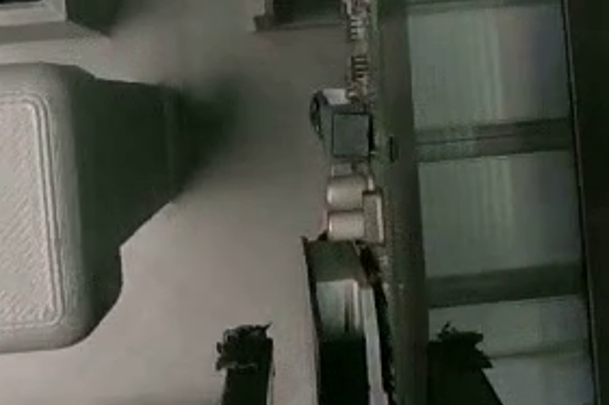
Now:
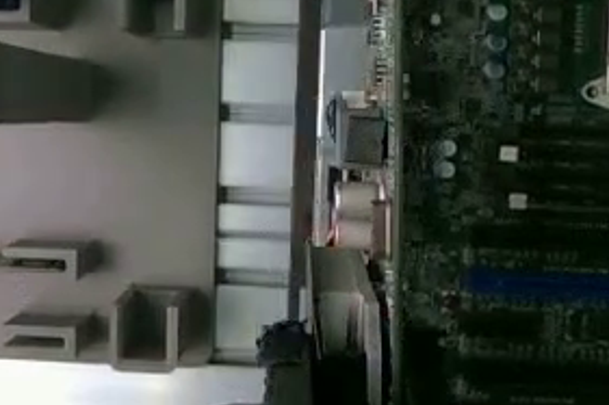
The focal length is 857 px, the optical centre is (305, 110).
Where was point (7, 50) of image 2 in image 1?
[99, 97]
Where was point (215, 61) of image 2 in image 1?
[399, 62]
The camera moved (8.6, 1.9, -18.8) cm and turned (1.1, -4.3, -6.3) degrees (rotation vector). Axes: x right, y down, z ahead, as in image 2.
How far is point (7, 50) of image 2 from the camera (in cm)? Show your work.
Same point in image 1: (99, 97)
Lens distortion: small
Without the rotation = (99, 97) rotated by (-1.1, 4.3, 6.3) degrees = (168, 95)
Shift in x = 168 - 7 = 161 px
Pixels from centre = 168 - 305 = -137 px
Depth = (focal length * move right - pixels from centre * move ahead) / shift = (857 * 8.6 - (-137) * (-18.8)) / 161 = (7370.2 - 2575.6) / 161 = 4794.6 / 161 = 29.8 cm
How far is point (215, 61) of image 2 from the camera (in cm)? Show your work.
Same point in image 1: (399, 62)
Lens distortion: small
Without the rotation = (399, 62) rotated by (-1.1, 4.3, 6.3) degrees = (468, 92)
Shift in x = 468 - 215 = 253 px
Pixels from centre = 468 - 305 = 163 px
Depth = (focal length * move right - pixels from centre * move ahead) / shift = (857 * 8.6 - 163 * (-18.8)) / 253 = (7370.2 - (-3064.4)) / 253 = 10434.6 / 253 = 41.2 cm
